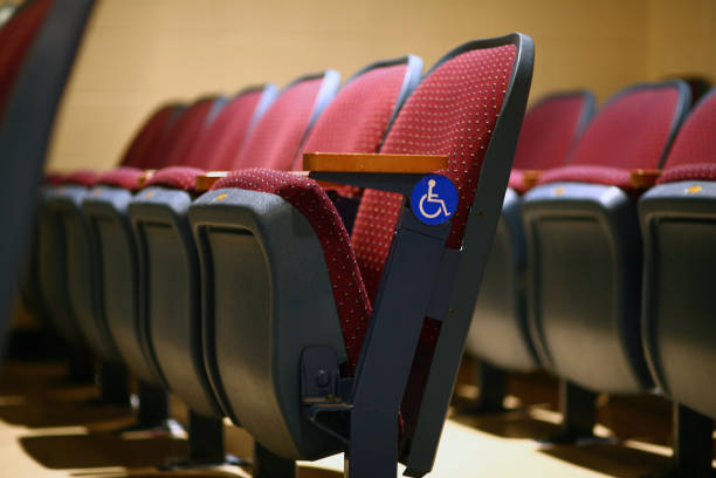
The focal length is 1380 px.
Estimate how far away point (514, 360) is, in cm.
310.8
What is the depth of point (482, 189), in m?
2.091
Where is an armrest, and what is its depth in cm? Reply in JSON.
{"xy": [372, 169], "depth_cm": 201.4}
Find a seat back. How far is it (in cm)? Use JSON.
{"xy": [479, 185], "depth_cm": 208.8}
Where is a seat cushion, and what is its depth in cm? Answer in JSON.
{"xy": [329, 244], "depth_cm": 207.8}
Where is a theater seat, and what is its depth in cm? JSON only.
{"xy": [183, 260], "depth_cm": 252.0}
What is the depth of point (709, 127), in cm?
274.6
